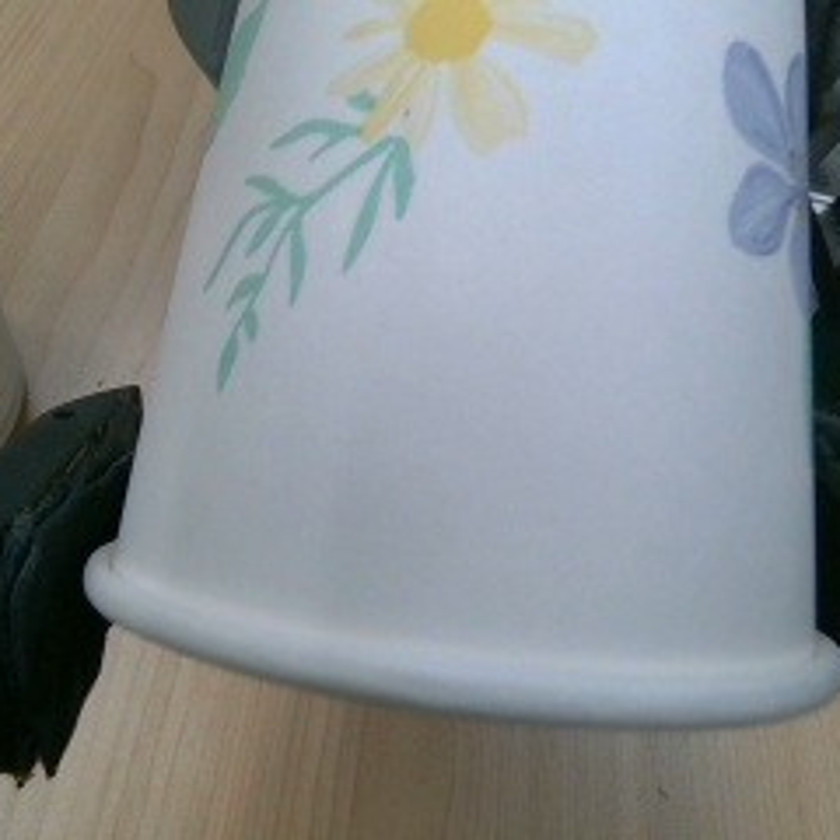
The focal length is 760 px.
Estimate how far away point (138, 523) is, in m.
0.066
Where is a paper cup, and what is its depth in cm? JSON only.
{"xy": [470, 509], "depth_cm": 5.2}
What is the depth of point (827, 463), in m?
0.081
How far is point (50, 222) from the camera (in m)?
0.238
